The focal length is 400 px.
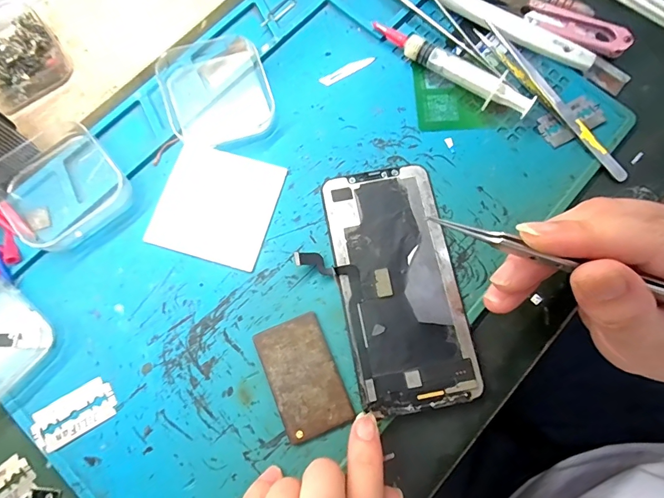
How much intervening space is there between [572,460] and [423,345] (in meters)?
0.25

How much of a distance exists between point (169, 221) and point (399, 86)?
0.556ft

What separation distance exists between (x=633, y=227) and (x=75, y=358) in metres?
0.27

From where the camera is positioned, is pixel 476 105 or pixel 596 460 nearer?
pixel 476 105

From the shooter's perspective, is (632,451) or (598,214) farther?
(632,451)

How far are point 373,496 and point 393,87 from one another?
0.766ft

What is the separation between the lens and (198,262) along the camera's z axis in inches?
9.16

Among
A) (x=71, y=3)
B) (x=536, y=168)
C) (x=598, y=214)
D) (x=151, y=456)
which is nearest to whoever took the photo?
(x=598, y=214)

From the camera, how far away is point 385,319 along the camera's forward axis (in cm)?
22.3

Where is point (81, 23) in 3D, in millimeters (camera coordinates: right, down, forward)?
(-173, -156, 276)

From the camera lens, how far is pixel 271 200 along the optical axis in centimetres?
24.3

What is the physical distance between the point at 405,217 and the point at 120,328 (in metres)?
0.17

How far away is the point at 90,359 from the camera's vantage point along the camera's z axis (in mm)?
220

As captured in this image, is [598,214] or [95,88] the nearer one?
[598,214]

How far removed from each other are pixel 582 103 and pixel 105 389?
0.33 m

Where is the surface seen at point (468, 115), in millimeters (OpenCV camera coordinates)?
(88, -86, 256)

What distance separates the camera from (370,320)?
22.3 centimetres

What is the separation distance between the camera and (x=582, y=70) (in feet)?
0.86

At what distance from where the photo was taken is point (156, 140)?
249 mm

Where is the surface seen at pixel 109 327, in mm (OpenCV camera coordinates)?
(-125, 44, 224)

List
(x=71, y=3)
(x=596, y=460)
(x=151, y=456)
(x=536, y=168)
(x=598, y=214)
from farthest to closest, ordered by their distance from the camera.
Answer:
(x=596, y=460) > (x=71, y=3) > (x=536, y=168) > (x=151, y=456) > (x=598, y=214)

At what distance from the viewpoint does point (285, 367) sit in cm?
21.7

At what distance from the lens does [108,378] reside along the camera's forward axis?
0.712 ft
